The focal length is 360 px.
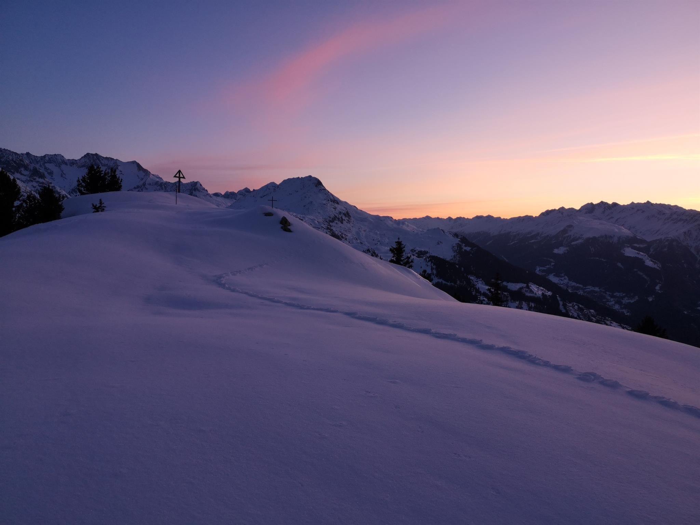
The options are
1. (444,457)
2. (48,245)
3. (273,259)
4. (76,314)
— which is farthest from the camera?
(273,259)

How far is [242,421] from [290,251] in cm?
2986

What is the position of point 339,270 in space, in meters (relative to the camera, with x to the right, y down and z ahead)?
(-0.94, 0.72, 32.41)

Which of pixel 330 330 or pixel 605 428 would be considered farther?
pixel 330 330

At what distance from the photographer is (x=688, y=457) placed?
5.60 meters

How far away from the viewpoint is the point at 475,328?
489 inches

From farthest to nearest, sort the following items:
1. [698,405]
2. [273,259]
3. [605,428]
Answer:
[273,259] → [698,405] → [605,428]

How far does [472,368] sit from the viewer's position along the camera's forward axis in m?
8.34

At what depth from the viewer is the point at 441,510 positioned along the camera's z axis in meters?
3.99

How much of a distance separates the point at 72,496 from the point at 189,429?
148cm

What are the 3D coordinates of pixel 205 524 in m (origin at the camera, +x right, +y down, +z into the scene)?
(-1.44, 2.61, 3.59)

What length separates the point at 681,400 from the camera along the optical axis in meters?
7.77

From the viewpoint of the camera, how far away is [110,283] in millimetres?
15688

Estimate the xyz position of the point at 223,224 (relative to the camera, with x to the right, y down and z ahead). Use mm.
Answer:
(-14149, -4285, 40188)

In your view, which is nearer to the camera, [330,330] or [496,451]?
[496,451]

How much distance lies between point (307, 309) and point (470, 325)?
6281mm

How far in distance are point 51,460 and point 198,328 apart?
5.75 meters

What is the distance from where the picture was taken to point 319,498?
13.2 feet

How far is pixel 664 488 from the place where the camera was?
470 cm

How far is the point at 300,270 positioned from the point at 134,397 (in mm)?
23821

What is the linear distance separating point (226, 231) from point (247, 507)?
112 ft

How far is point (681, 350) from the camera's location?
39.4ft

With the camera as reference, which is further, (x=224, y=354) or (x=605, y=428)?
(x=224, y=354)
